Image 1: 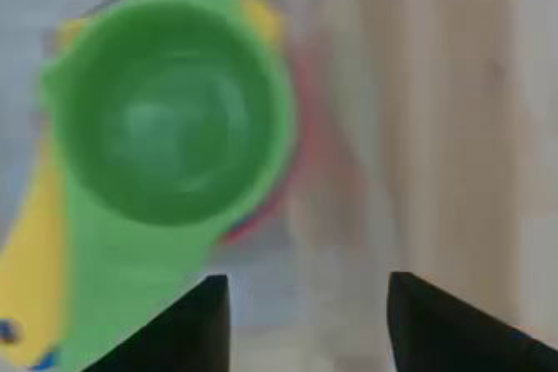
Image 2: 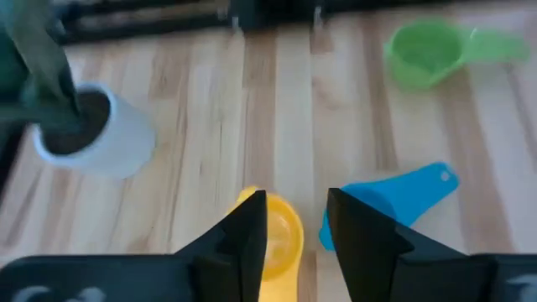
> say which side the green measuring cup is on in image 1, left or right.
left
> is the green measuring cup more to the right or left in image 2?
right
